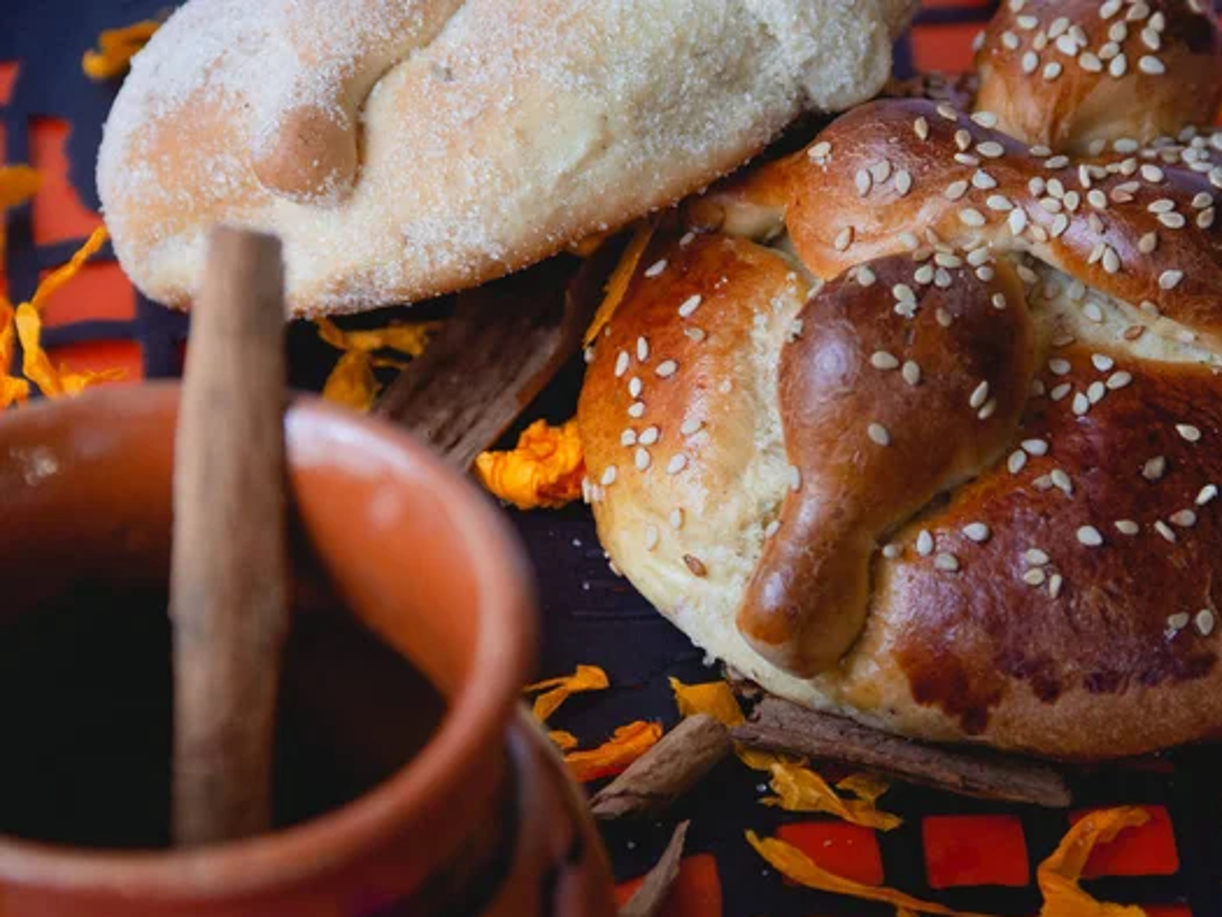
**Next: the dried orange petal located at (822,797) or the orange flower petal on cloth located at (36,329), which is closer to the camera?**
the dried orange petal

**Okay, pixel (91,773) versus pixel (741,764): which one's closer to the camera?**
pixel (91,773)

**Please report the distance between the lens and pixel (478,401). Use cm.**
44.8 centimeters

